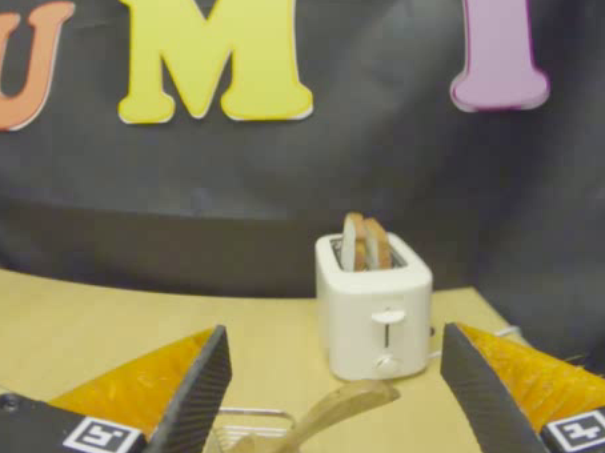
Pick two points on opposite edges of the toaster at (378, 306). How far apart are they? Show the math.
Real span ~ 12.5 cm
Edges: (318, 308), (429, 305)
Span in the image = sqrt((429 - 318)**2 + (308 - 305)**2) = 111 px
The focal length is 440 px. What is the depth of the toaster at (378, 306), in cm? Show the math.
Distance from the camera = focal length * real span / span in the image = 440 * 12.5 / 111 = 49.5 cm
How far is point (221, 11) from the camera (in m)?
0.685
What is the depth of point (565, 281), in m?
0.649
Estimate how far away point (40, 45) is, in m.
0.752
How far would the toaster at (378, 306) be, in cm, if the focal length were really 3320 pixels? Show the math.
Distance from the camera = focal length * real span / span in the image = 3320 * 12.5 / 111 = 373.9 cm
